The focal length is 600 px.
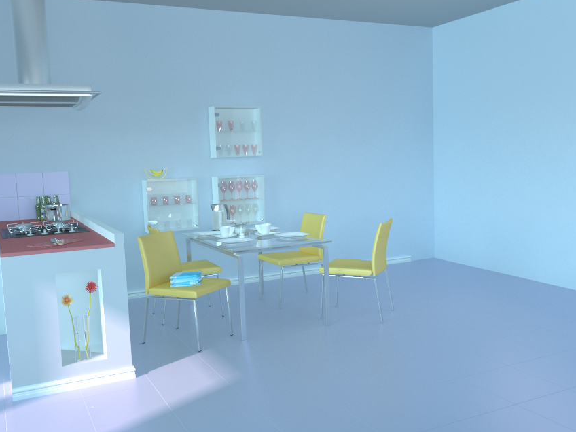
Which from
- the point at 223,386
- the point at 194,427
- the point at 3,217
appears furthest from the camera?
the point at 3,217

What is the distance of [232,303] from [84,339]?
61.8 inches

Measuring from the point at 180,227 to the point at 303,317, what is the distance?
1.48 m

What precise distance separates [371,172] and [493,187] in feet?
4.00

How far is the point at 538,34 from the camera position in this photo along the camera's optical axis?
5.16 m

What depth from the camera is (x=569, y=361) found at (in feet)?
10.8

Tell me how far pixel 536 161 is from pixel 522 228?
2.07 ft

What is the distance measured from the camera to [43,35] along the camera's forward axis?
3815 millimetres

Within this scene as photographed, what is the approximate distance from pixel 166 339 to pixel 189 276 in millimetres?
483

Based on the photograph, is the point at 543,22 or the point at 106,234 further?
the point at 543,22

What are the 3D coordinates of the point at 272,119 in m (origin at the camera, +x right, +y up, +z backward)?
(-0.15, 0.92, -5.71)

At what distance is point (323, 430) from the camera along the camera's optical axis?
8.47ft

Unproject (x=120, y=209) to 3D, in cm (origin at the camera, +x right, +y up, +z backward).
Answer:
(-143, 5, -516)

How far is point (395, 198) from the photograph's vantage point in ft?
21.0

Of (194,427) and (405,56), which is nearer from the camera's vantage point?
(194,427)

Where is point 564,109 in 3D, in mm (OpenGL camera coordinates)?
(2274, 879, -4926)

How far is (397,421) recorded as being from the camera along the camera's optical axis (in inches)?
104

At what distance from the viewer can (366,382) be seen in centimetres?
312

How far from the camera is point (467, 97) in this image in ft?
19.7

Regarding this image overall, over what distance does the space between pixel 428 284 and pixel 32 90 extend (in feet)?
11.6

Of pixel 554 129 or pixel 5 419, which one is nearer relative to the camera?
pixel 5 419

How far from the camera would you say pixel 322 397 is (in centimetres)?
295

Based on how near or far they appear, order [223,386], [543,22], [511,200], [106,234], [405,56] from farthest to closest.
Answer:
[405,56]
[511,200]
[543,22]
[106,234]
[223,386]
